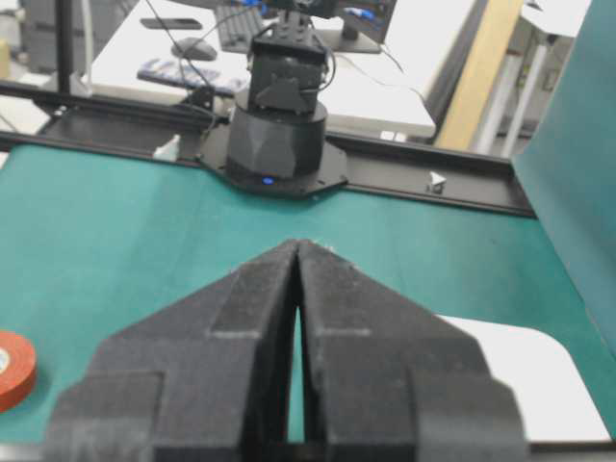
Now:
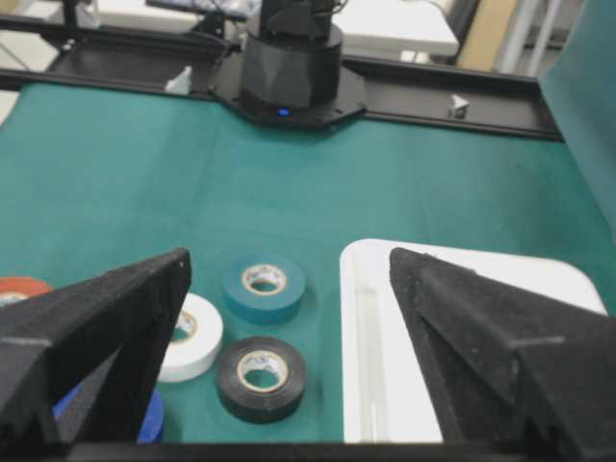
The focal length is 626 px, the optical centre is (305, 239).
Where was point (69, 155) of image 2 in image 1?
[55, 214]
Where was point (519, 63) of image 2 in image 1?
[493, 147]
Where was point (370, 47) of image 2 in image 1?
[351, 126]
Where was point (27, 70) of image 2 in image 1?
[18, 133]
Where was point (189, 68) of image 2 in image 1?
[177, 137]
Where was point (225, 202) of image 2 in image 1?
[208, 264]
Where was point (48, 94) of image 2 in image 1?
[38, 156]
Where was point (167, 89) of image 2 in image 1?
[156, 155]
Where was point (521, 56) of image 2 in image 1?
[495, 141]
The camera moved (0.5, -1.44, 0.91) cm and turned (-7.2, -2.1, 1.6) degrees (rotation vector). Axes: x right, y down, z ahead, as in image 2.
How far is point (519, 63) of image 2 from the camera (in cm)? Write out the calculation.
Match in image 1: (493, 147)
Lens distortion: small
Corrected for the turn = (493, 147) rotated by (7.2, 2.1, -1.6) degrees = (520, 57)
Disparity in y = 57 − 63 = -6 px, too small to triangulate
Depth by eye ≈ 284.7 cm
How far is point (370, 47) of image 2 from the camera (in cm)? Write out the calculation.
Match in image 1: (351, 126)
Lens distortion: small
Corrected for the turn = (351, 126) rotated by (7.2, 2.1, -1.6) degrees = (372, 40)
Disparity in y = 40 − 47 = -7 px, too small to triangulate
Depth by eye ≈ 114.7 cm
